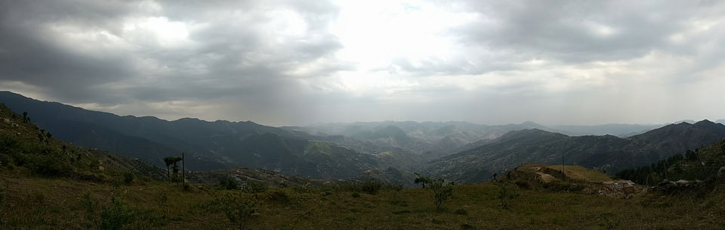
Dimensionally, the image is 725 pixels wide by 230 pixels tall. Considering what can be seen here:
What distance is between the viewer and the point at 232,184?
6538 centimetres

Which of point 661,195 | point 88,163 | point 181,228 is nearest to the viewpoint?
point 181,228

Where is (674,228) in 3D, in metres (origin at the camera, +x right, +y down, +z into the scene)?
(19.83, 7.17, 20.73)

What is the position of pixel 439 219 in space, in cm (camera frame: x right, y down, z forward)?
(782, 1057, 3300)

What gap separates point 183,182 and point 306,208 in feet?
71.0

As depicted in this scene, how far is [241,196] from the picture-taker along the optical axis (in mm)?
39562

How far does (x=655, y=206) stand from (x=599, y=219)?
20.9 feet

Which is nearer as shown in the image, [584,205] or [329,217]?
[329,217]

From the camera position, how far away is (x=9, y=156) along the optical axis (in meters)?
36.5

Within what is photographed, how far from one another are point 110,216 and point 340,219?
21.2 m

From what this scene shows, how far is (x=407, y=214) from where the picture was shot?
122ft

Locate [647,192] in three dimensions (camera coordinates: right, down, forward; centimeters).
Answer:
(3386, 919, 3878)

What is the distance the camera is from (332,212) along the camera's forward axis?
36875 millimetres

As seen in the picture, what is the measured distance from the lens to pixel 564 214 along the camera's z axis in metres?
34.0

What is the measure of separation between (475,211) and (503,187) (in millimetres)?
12183

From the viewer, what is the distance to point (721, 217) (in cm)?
2083

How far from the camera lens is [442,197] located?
41.3 m

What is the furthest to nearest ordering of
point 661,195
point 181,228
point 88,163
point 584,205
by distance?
point 88,163
point 584,205
point 661,195
point 181,228

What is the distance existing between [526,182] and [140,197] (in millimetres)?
62602

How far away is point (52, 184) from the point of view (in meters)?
30.5

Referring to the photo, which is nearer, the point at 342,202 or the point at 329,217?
the point at 329,217

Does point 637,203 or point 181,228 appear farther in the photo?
point 637,203

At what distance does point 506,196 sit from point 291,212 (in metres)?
32.4
